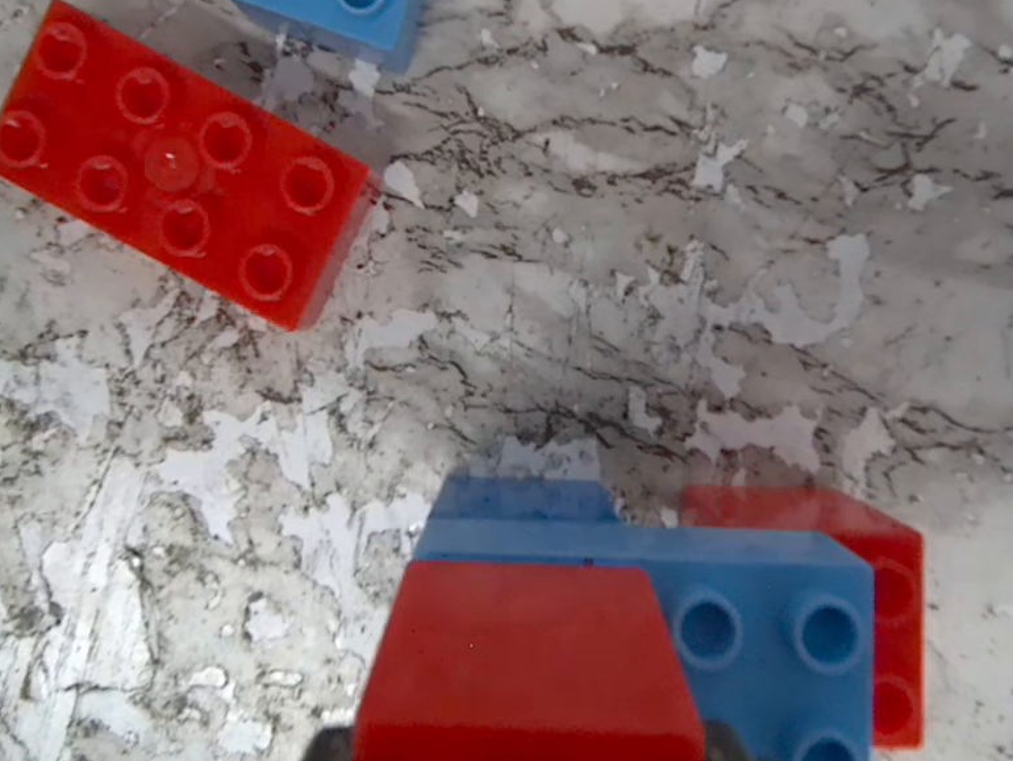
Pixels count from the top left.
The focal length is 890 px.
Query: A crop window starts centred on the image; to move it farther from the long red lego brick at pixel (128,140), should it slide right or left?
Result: Right.
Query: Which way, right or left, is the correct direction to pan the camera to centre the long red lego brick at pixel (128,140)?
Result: Left.
